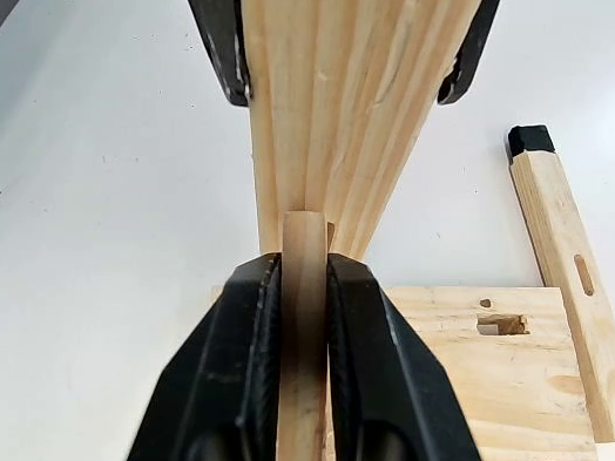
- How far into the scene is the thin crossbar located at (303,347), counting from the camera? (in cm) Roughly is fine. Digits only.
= 8
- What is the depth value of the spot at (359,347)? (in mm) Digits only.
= 60
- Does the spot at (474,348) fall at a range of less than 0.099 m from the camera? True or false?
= False.
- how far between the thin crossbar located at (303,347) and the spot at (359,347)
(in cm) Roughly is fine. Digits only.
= 3
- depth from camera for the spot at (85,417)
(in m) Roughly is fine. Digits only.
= 0.19
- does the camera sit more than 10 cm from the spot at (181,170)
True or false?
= True.
